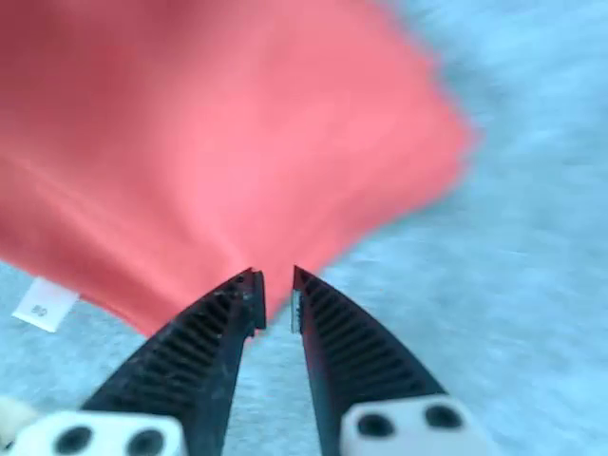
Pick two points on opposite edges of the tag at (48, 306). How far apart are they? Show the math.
Physical span ≈ 2.0 cm
Edges: (25, 296), (67, 314)
Span in the image = √((67 − 25)² + (314 − 296)²) = 46 px
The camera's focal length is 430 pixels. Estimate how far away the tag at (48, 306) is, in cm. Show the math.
Depth = focal length × physical span ÷ span in the image = 430 × 2.0 ÷ 46 = 18.7 cm
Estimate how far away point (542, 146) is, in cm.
15.2
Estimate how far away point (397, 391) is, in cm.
8.5
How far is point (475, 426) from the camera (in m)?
0.075
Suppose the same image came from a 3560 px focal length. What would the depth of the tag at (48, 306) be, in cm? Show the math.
Depth = focal length × physical span ÷ span in the image = 3560 × 2.0 ÷ 46 = 154.8 cm
